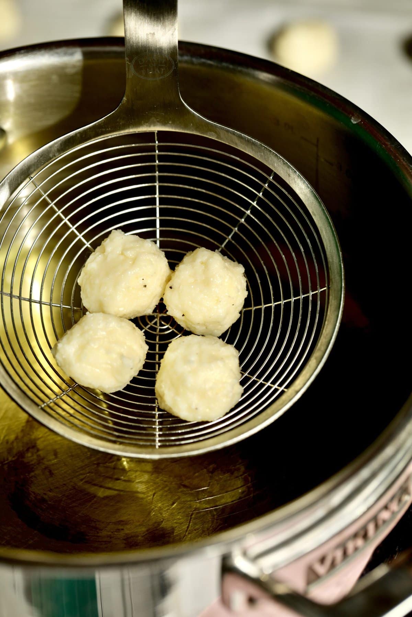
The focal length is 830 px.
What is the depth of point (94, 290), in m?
0.333
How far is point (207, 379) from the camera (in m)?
0.312
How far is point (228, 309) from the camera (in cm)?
33.2
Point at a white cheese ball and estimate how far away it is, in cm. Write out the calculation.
Pixel: (102, 352)
Endpoints: (52, 352), (146, 351)
Apparent span = sqrt((146 - 52)^2 + (352 - 351)^2) = 94 px
Actual span ≈ 3.6 cm
Depth = focal length * actual span / apparent span = 830 * 3.6 / 94 = 31.8 cm
